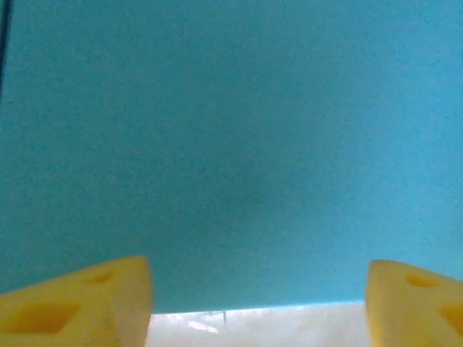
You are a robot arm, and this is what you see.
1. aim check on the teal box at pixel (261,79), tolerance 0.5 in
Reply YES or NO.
NO
